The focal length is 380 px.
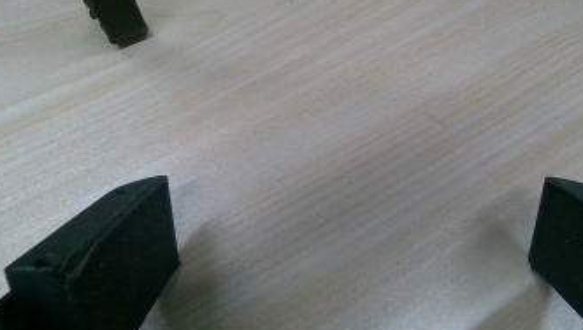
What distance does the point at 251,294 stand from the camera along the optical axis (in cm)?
9.7

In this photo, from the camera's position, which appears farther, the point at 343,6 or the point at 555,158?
the point at 343,6

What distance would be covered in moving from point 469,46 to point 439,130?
38 millimetres

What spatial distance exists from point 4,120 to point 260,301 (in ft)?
0.331

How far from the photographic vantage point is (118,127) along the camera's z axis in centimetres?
12.3

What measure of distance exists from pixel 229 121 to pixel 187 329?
60mm

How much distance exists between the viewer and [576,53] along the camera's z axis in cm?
12.5

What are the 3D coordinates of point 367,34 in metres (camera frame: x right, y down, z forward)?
(0.027, -0.046, 0.134)

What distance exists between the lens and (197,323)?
3.75 inches

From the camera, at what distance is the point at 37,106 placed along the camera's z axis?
129 mm

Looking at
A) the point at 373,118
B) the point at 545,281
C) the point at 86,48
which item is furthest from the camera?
the point at 86,48

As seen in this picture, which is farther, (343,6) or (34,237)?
(343,6)

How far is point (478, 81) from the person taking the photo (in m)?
0.122

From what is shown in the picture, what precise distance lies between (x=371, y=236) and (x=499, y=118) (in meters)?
0.057

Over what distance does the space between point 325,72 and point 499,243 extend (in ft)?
0.244

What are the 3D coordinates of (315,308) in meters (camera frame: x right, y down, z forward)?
(0.006, 0.036, 0.094)

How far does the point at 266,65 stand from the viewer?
131 millimetres

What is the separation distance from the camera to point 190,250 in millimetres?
104

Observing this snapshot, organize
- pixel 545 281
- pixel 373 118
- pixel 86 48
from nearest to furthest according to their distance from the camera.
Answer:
pixel 545 281 < pixel 373 118 < pixel 86 48

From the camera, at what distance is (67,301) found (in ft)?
0.189

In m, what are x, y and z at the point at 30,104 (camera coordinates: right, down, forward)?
(-0.084, -0.020, 0.129)

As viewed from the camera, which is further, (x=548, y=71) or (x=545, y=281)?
(x=548, y=71)

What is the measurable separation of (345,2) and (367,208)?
8.1 centimetres
